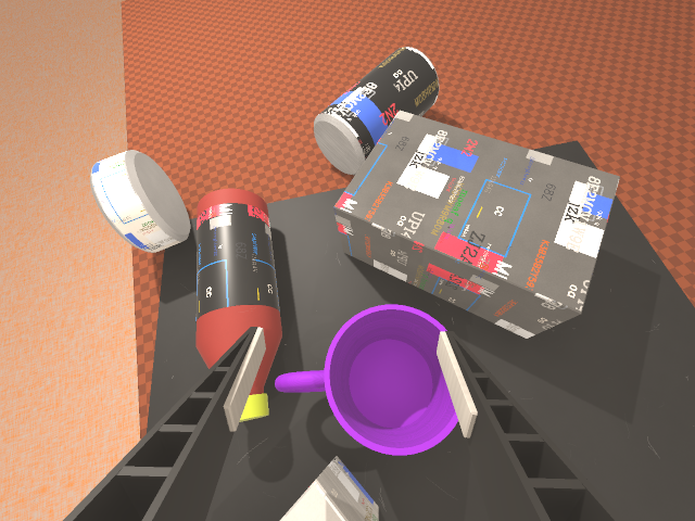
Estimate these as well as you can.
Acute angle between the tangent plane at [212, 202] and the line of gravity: 78°
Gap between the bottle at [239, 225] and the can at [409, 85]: 83 millimetres
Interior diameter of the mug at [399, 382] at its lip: 72 millimetres
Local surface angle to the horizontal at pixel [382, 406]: 0°
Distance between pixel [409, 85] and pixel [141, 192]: 246 millimetres
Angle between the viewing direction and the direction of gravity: 26°
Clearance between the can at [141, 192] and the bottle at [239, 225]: 19 millimetres
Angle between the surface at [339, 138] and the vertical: 1°
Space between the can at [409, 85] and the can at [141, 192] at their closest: 147 millimetres
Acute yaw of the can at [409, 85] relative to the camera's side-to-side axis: 48°
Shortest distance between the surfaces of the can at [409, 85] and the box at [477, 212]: 10 millimetres
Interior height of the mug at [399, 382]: 66 millimetres
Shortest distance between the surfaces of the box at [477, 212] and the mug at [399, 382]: 39 millimetres
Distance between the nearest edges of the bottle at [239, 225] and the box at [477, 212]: 58 millimetres
